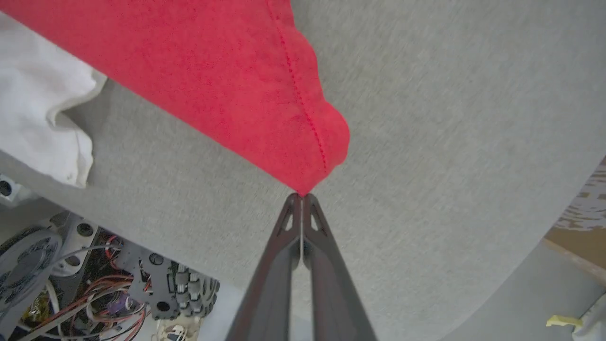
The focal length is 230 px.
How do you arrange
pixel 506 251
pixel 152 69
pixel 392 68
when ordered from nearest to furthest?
pixel 152 69 → pixel 392 68 → pixel 506 251

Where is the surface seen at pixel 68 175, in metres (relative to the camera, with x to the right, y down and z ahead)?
(-0.178, 0.005, 0.171)

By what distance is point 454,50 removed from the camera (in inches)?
5.98

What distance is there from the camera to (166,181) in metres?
0.17

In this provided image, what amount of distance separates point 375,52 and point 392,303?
0.22 meters

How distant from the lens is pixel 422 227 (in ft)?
0.63

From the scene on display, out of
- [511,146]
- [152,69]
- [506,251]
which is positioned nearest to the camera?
[152,69]

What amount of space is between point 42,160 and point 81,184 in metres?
0.03

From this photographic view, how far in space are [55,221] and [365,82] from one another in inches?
20.21

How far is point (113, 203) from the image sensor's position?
0.598ft

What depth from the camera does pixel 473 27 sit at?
0.491ft

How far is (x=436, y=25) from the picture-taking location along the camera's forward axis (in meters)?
0.15

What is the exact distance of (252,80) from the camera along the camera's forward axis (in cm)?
13.1

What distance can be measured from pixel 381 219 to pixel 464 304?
151 millimetres

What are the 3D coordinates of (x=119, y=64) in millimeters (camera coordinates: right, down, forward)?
(-100, -58, 125)

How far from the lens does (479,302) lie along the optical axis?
0.766 feet

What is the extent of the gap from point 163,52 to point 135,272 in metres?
0.48

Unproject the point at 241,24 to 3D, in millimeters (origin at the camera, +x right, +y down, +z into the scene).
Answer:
(-34, -80, 127)

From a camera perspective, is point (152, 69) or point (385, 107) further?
point (385, 107)

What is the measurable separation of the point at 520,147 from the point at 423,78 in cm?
10.7

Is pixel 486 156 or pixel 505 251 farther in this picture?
pixel 505 251

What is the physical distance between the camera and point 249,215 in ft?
0.59
